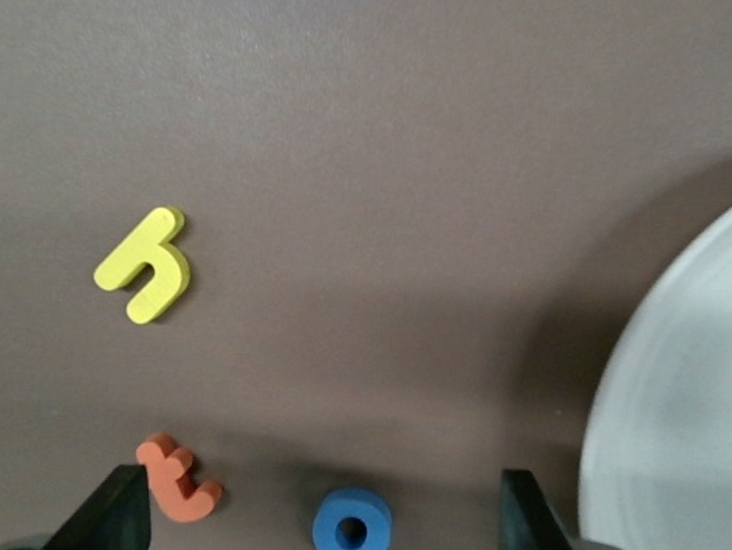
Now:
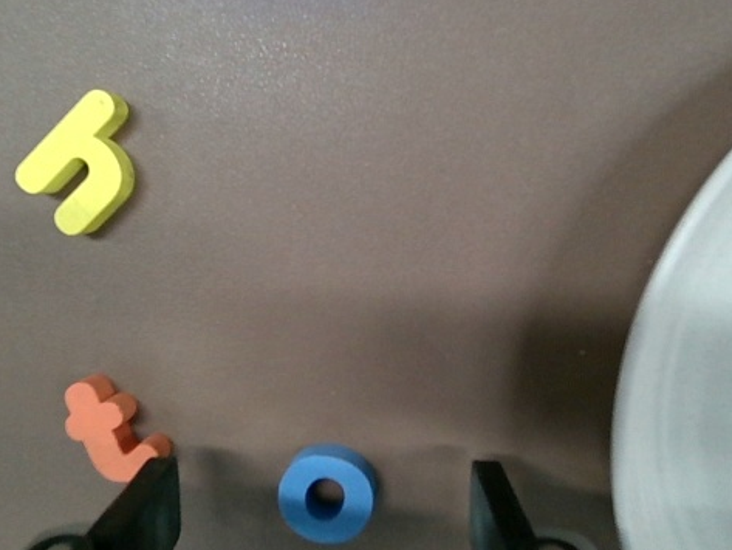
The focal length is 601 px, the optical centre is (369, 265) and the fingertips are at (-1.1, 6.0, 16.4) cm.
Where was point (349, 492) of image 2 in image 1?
[370, 526]
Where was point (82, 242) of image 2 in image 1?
[148, 328]
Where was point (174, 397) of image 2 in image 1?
[225, 451]
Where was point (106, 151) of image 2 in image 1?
[167, 255]
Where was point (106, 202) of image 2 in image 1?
[168, 296]
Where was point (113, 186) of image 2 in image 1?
[174, 283]
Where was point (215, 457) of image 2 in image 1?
[261, 501]
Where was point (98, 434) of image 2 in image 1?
[164, 484]
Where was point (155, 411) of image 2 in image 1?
[209, 462]
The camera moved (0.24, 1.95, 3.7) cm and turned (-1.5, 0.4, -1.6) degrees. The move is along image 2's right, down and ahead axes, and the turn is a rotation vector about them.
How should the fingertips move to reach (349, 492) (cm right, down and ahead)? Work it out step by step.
Same point in image 1: (370, 526)
Lens distortion: small, but the shift is too small to rely on once the turn is undone
Estimated depth ≈ 15.6 cm
Right of the camera = (x - centre x) * depth / focal length = (349 - 369) * 15.6 / 601 = -0.5 cm
Down from the camera = (y - centre y) * depth / focal length = (492 - 265) * 15.6 / 601 = 5.9 cm
Offset = (right, down, depth) - fingertips = (-0.5, 5.9, 15.6) - (-1.1, 6.0, 16.4) = (0.6, -0.1, -0.8) cm
Between the fingers? yes
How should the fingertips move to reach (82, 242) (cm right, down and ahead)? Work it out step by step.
Same point in image 1: (148, 328)
Lens distortion: small
Corrected for the turn = (148, 328) rotated by (1.5, -0.4, 1.6) degrees = (142, 306)
Shift in y = 306 - 242 = 64 px
Pixels from centre = 306 - 265 = 41 px
Depth = (focal length * move down - pixels from centre * move ahead) / shift = (601 * 1.95 - 41 * 3.7) / 64 = (1171.95 - 151.7) / 64 = 1020.25 / 64 = 15.9 cm
Right of the camera = (x - centre x) * depth / focal length = (82 - 369) * 15.9 / 601 = -7.6 cm
Down from the camera = (y - centre y) * depth / focal length = (242 - 265) * 15.9 / 601 = -0.6 cm
Offset = (right, down, depth) - fingertips = (-7.6, -0.6, 15.9) - (-1.1, 6.0, 16.4) = (-6.5, -6.6, -0.5) cm
Between the fingers? no
